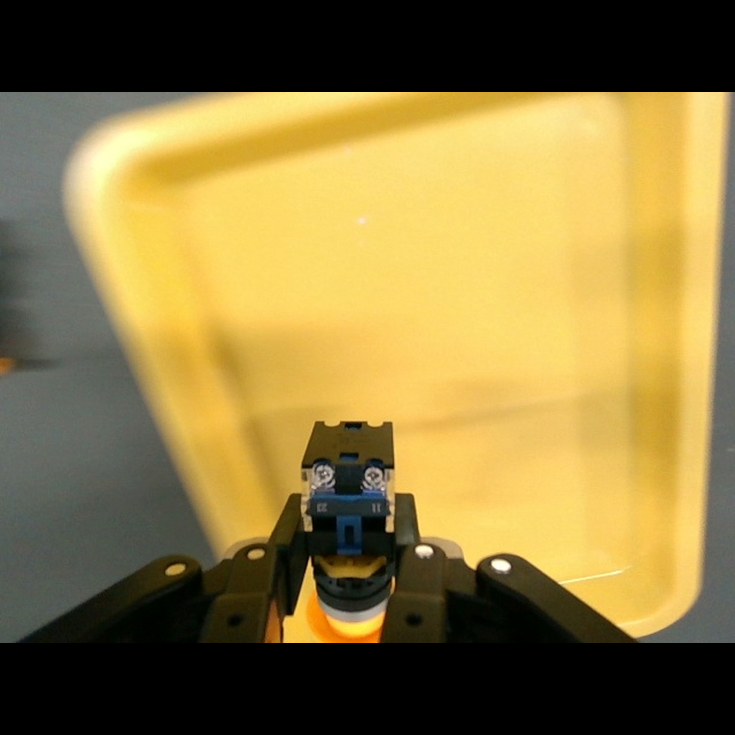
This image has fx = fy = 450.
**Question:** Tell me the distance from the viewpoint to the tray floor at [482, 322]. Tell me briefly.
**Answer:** In this image, the depth of the tray floor at [482, 322] is roughly 231 millimetres.

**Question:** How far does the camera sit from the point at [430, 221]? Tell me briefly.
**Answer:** In camera coordinates, the point at [430, 221] has a depth of 214 millimetres.

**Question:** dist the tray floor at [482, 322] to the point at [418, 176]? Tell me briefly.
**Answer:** The 3D distance between the tray floor at [482, 322] and the point at [418, 176] comes to 79 millimetres.

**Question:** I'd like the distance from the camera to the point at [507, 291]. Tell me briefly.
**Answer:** The distance between the lens and the point at [507, 291] is 226 millimetres.

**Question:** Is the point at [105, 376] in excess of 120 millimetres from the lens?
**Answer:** yes

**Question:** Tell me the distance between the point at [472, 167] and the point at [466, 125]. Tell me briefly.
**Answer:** The point at [472, 167] and the point at [466, 125] are 18 millimetres apart.

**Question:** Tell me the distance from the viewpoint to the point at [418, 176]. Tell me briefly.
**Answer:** The camera sees the point at [418, 176] at a depth of 207 millimetres.

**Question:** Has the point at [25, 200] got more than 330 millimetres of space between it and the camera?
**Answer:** no

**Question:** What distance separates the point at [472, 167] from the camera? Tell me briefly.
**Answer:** Seen from the camera, the point at [472, 167] lies at a depth of 206 millimetres.

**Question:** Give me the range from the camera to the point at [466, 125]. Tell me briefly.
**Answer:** Seen from the camera, the point at [466, 125] lies at a depth of 201 millimetres.

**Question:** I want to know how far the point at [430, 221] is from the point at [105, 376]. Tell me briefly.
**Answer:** From the point at [430, 221] to the point at [105, 376] it is 192 millimetres.

